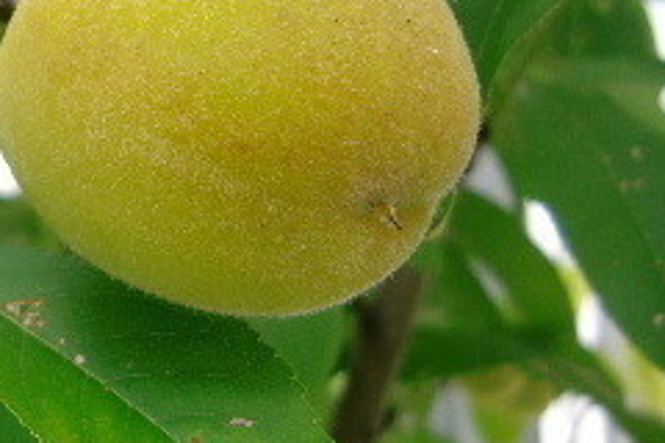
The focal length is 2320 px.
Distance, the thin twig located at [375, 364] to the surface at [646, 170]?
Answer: 5.8 centimetres
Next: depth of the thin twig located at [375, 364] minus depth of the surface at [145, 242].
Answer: 13.6 centimetres
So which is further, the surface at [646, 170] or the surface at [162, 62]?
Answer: The surface at [646, 170]
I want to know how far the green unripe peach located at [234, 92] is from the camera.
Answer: 23.1 centimetres
